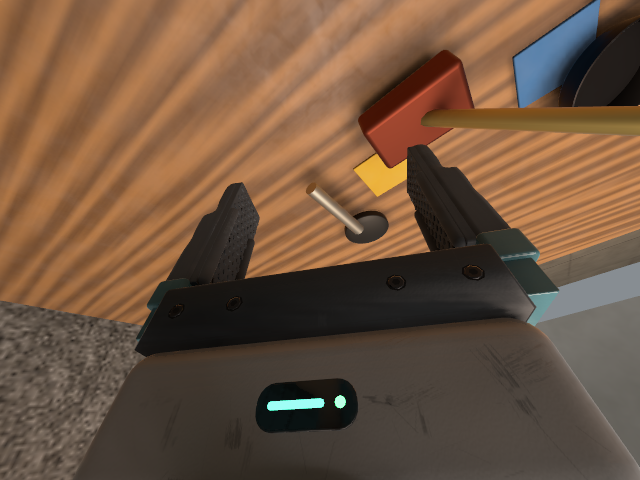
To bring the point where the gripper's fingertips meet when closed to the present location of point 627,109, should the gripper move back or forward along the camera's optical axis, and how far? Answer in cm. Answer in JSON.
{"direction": "forward", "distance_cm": 5.0}

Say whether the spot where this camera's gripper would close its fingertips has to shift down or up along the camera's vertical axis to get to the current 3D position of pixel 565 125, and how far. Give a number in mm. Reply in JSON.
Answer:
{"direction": "up", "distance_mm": 73}

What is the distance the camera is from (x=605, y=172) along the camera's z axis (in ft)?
1.909

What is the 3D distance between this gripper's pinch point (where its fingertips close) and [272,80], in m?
0.289

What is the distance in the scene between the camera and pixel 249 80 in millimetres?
349

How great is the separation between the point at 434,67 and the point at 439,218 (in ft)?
1.062

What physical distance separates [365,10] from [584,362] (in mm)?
6376

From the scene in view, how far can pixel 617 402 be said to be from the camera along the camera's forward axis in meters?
3.842

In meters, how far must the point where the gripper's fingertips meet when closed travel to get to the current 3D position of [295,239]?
0.499

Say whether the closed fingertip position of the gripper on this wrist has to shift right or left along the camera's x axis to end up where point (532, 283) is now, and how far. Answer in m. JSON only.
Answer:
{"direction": "right", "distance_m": 0.051}

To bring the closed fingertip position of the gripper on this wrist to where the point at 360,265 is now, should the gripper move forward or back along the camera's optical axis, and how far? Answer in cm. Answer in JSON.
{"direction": "back", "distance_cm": 8.2}

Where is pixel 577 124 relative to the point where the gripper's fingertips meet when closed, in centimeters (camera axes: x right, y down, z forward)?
(22.7, -7.1, 7.2)

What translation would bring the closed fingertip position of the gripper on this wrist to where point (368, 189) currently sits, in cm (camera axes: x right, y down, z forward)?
(10.2, -7.7, 38.7)

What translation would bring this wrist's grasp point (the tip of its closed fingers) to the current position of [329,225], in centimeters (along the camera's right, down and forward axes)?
(2.0, -0.3, 46.6)

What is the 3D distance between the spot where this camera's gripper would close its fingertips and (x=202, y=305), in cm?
10.2

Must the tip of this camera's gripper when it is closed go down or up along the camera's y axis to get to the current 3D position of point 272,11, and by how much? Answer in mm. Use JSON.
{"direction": "up", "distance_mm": 240}

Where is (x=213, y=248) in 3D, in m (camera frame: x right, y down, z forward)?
(-0.046, 0.004, 0.106)

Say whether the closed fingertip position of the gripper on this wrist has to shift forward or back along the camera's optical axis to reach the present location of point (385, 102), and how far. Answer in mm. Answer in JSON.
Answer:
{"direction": "forward", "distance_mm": 199}

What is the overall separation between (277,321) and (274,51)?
0.381 meters

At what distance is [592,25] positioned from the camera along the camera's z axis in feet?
1.113
